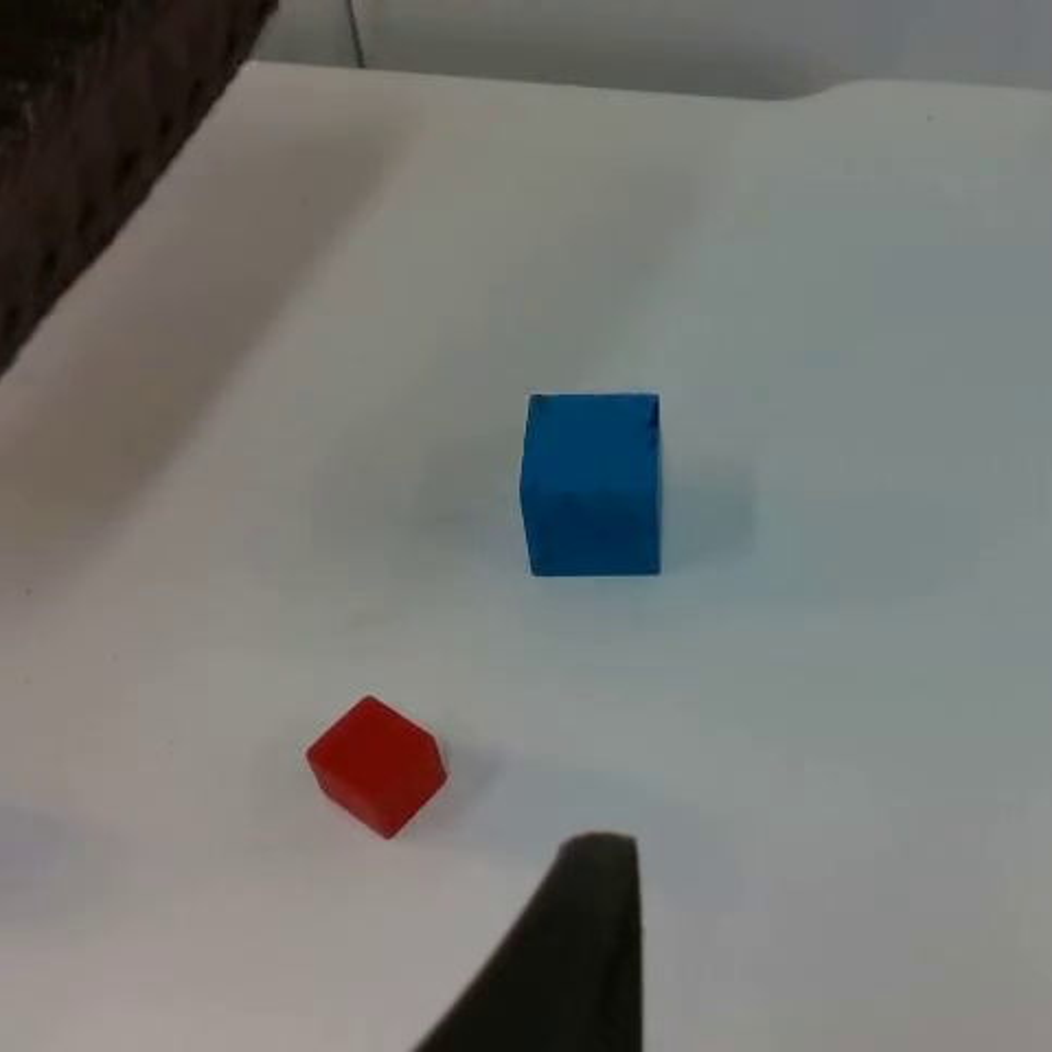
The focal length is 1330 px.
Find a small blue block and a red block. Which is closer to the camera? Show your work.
Small blue block: pixel (590, 481), depth ~ 47.1 cm
Red block: pixel (375, 761), depth ~ 42.7 cm
Depths: 42.7 < 47.1
Closer to the camera: red block
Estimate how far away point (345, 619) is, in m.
0.497
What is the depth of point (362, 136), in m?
0.704
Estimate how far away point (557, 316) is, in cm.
60.9
